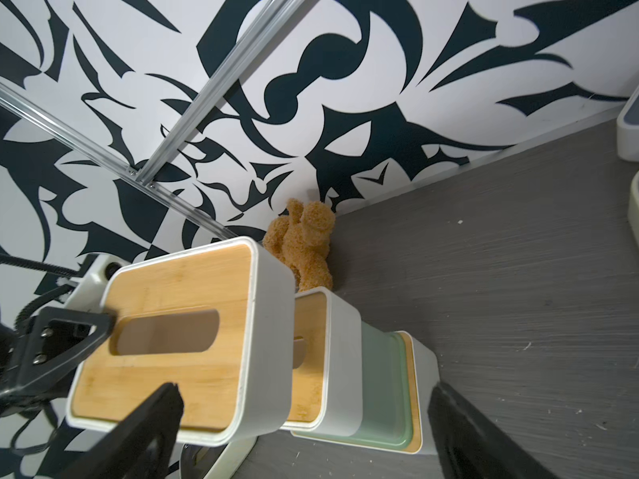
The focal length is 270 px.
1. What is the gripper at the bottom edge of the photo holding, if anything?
The gripper's fingers are open and aren't holding anything.
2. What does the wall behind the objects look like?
White with a bold, dark swirling pattern
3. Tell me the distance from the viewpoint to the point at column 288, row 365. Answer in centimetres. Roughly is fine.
roughly 19 centimeters
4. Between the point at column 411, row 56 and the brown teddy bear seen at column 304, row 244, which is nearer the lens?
the point at column 411, row 56
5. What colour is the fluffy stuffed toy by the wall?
Orange-brown
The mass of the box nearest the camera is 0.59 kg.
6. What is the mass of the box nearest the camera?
The box nearest the camera has a mass of 0.59 kg.
